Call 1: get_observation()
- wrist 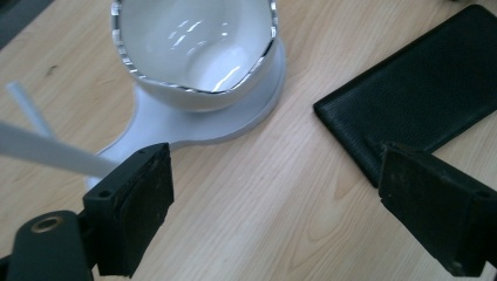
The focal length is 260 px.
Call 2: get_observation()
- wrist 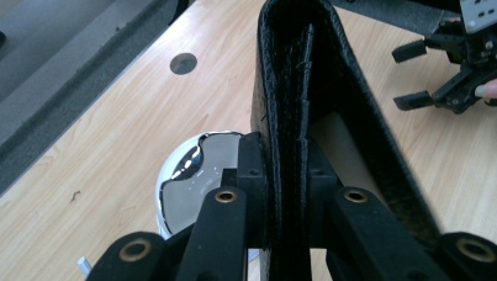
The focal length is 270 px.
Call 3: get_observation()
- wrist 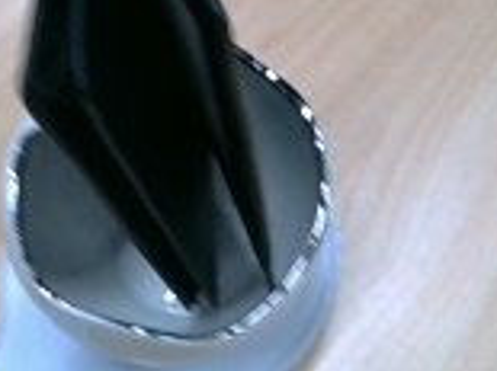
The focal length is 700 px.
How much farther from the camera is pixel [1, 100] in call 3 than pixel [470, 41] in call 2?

126 mm

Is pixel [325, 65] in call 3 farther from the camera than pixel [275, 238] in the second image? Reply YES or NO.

YES

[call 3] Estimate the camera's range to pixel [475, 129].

Around 381 mm

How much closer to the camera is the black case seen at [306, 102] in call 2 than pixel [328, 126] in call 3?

303 mm

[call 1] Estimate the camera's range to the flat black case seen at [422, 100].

Around 225 mm

